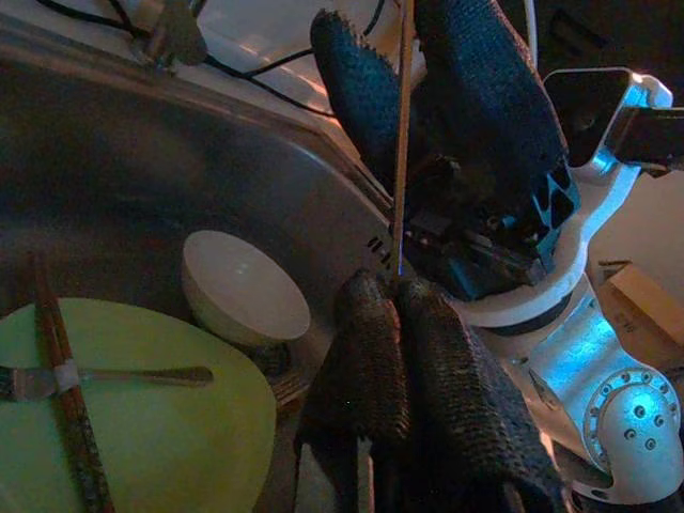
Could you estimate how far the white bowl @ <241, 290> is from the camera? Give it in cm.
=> 44.9 cm
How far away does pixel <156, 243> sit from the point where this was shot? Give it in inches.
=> 17.0 in
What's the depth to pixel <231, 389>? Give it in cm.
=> 36.4 cm
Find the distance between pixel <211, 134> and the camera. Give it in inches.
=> 17.8 in
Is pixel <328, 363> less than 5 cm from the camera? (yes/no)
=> no
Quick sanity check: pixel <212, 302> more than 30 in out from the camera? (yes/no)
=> no
